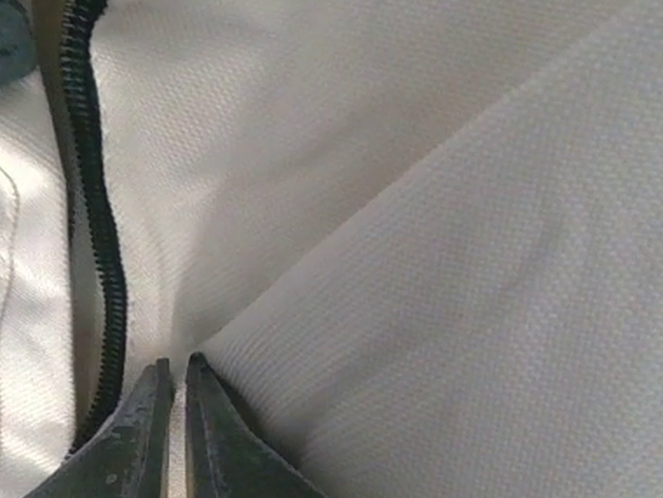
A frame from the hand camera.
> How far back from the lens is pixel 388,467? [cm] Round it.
around 13 cm
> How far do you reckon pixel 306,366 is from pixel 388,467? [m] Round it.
around 0.02 m
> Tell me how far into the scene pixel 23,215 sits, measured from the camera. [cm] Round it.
around 15 cm
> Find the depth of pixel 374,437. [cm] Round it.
around 13 cm
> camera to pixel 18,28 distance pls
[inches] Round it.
around 5 in
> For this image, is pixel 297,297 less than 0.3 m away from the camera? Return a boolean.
true
